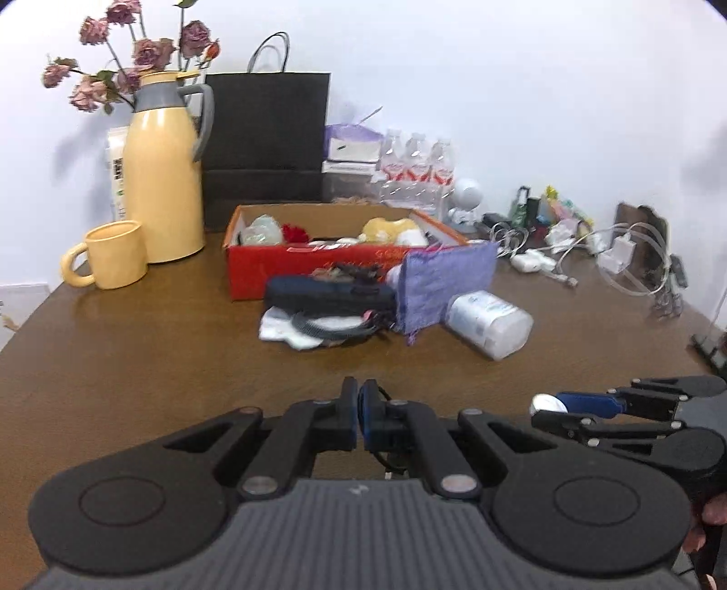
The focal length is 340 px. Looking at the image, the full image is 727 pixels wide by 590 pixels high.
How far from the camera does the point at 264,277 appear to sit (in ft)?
1.269

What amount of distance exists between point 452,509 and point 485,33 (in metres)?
0.961

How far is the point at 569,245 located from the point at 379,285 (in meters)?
0.661

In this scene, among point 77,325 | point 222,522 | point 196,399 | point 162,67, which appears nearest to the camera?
point 222,522

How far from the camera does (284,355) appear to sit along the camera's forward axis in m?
0.320

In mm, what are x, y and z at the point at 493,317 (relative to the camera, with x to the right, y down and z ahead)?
(138, 16, 335)

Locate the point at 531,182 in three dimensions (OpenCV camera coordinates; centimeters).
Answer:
(49.1, -34.7, 84.3)

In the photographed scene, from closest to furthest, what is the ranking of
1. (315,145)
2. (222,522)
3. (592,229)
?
(222,522) < (315,145) < (592,229)

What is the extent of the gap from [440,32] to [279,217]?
0.598 metres

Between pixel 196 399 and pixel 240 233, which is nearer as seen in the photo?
pixel 196 399

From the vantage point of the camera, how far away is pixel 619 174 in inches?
34.91

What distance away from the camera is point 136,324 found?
33.1cm

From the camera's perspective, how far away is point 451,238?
495 millimetres

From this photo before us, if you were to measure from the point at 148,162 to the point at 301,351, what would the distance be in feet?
1.205

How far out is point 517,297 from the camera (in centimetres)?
49.1

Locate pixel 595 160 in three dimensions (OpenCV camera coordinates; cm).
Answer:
(76.8, -46.6, 84.5)

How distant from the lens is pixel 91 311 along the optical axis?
33.9 cm

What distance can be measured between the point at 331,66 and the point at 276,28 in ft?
0.525

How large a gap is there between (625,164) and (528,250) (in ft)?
2.429

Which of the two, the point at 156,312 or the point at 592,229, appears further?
the point at 592,229

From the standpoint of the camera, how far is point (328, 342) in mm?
330

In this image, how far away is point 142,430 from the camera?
0.211 metres

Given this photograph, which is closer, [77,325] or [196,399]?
[196,399]
